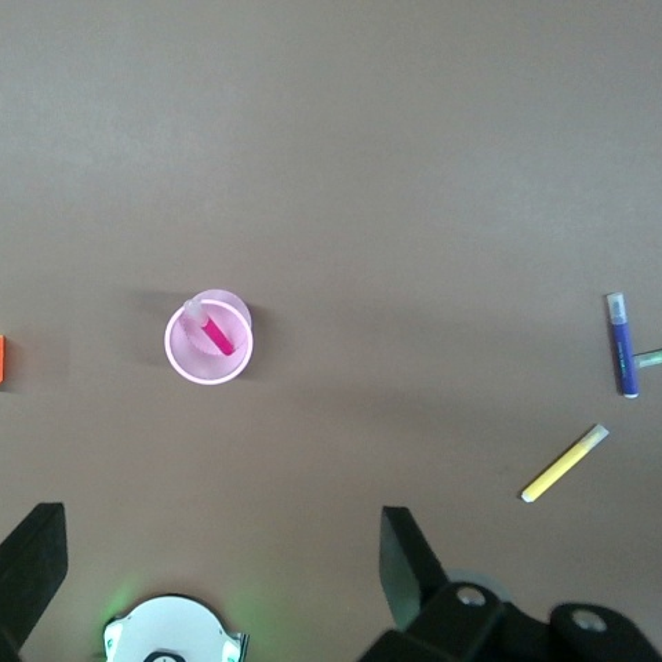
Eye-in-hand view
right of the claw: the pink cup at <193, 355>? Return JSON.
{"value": false}

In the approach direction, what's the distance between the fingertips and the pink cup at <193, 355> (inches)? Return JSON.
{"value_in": 17.2}

